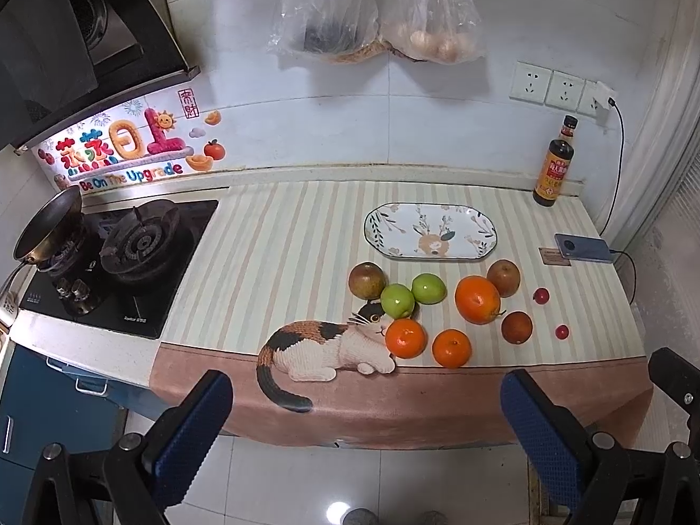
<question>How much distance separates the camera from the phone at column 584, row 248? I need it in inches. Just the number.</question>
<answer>25.2</answer>
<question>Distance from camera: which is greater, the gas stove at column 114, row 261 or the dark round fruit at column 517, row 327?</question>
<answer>gas stove</answer>
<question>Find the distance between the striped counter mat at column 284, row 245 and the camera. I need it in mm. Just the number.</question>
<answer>672</answer>
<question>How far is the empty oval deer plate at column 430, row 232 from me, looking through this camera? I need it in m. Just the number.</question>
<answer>0.674</answer>
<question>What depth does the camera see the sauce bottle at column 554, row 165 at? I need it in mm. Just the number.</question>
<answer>638</answer>
